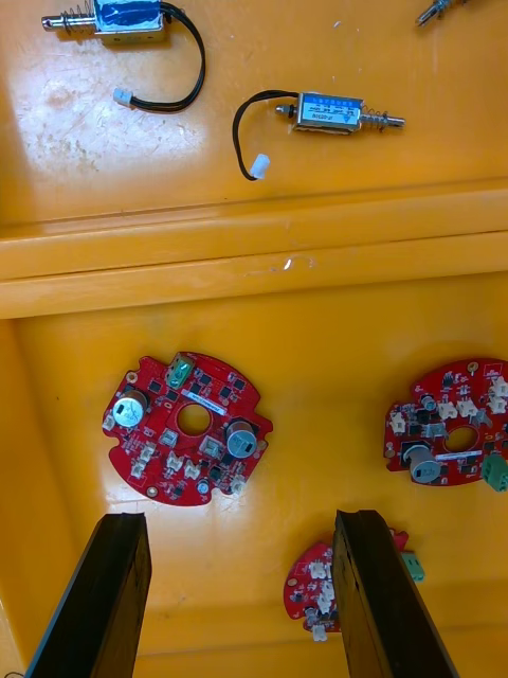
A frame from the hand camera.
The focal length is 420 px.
<question>Assess: is the red circuit board at (159, 458) too wide for a finger spread of 20 cm? (Y/N)</question>
<answer>N</answer>
<question>If the white label at (187, 394) had to go to where the red circuit board at (159, 458) is, what would the move be in the camera's left/right, up/down and forward/back directions?</question>
<answer>1.7 cm left, then 3.7 cm down, then 0.4 cm forward</answer>
